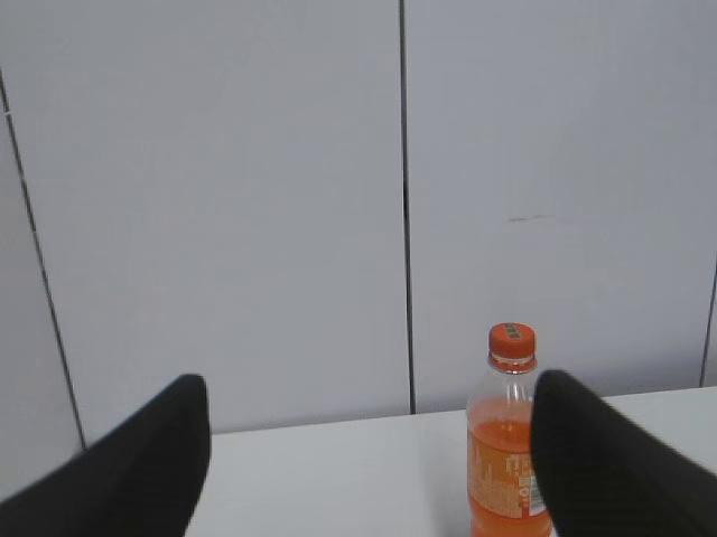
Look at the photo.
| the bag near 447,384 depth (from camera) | not visible |
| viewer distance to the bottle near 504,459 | 0.36 metres |
